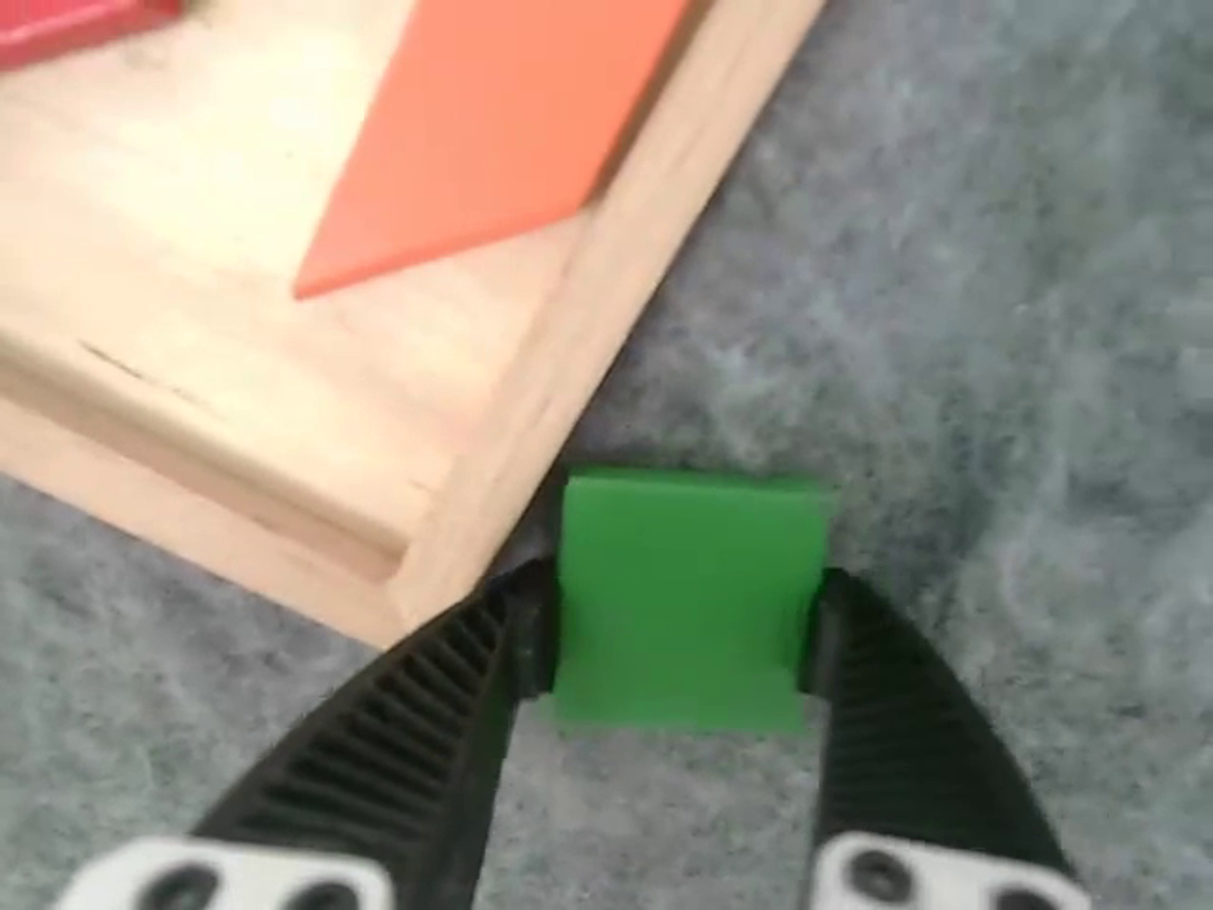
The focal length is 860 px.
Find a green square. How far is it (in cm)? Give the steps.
Pixel: (687, 571)
Edges: (559, 593), (813, 607)
Size in the image = sqrt((813 - 559)^2 + (607 - 593)^2) = 254 px
True size: about 3.5 cm
Depth = focal length * true size / size in the image = 860 * 3.5 / 254 = 11.9 cm
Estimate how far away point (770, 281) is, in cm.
11.8
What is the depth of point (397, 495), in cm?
12.3
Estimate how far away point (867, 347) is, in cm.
12.1
